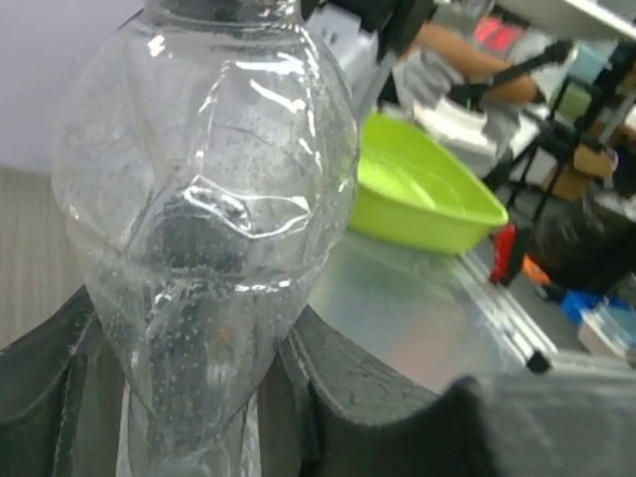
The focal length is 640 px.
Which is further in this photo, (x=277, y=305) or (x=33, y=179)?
(x=33, y=179)

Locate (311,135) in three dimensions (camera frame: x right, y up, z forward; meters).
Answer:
(-0.001, 0.017, 0.104)

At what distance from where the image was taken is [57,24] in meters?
0.66

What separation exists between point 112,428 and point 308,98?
2.54 inches

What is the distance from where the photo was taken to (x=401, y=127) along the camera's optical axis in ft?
3.89

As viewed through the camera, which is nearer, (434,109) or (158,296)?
(158,296)

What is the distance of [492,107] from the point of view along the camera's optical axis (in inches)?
61.68

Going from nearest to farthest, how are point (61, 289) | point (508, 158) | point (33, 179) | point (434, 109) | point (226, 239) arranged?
point (226, 239), point (61, 289), point (33, 179), point (434, 109), point (508, 158)

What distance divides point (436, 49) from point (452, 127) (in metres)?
0.18

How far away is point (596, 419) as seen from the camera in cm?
3.7

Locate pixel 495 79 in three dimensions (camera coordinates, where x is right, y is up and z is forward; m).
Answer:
(0.389, 0.358, 1.511)

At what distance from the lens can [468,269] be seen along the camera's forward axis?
1005mm

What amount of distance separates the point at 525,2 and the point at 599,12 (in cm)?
10.4

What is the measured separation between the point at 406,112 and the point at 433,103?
74mm

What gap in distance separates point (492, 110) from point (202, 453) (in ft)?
5.10

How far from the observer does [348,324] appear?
741 millimetres

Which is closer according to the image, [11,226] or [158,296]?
[158,296]

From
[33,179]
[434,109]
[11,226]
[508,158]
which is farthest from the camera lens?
[508,158]

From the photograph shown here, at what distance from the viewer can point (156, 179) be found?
0.10 metres

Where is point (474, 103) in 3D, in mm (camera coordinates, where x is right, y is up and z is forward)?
(350, 311, 1538)

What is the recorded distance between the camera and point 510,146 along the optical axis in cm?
167.3

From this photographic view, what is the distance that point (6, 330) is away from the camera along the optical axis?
50.6cm

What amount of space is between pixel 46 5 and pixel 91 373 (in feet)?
2.19
